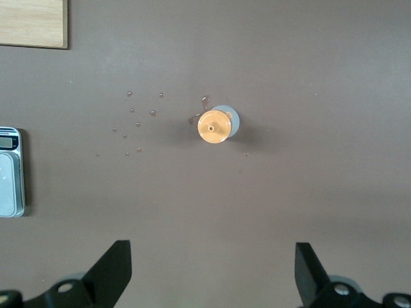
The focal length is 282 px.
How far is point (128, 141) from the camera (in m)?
0.61
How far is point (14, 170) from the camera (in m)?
0.60
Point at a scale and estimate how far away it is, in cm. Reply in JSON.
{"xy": [11, 172], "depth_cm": 59.8}
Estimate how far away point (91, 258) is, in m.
0.66
